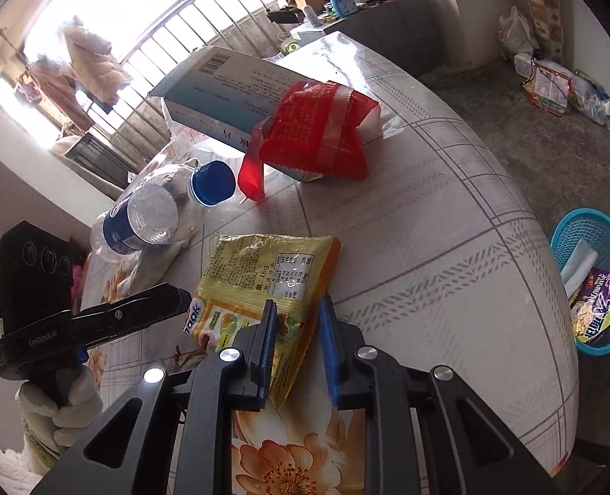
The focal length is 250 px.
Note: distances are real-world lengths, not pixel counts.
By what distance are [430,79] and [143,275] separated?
4.154 ft

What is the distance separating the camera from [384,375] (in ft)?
0.219

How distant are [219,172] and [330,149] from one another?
0.080 m

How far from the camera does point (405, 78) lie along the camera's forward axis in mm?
201

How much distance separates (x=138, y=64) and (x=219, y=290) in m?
2.478

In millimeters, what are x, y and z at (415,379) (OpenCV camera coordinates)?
(37, 44, 70)

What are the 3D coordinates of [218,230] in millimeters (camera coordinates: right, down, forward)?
(-75, -15, 212)

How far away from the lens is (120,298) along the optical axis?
0.268 meters

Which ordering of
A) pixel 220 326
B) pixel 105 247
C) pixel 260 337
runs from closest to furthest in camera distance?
pixel 260 337 < pixel 220 326 < pixel 105 247

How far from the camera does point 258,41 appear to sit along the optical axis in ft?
5.329

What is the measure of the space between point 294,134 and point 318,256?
78 mm

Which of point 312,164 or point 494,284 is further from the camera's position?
point 312,164

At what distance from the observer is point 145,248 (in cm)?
22.1

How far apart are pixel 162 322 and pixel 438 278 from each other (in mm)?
219

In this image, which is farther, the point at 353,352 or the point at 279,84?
the point at 279,84

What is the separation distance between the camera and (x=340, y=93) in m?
0.147

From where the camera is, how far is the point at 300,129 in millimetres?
146

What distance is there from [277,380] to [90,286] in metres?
0.510

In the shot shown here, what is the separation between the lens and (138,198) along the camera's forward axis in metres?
0.181

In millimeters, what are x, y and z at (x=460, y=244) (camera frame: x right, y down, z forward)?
(78, -2, 111)

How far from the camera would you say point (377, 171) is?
0.157 meters

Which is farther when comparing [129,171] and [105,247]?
[129,171]

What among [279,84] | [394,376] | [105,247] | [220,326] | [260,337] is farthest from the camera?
[105,247]
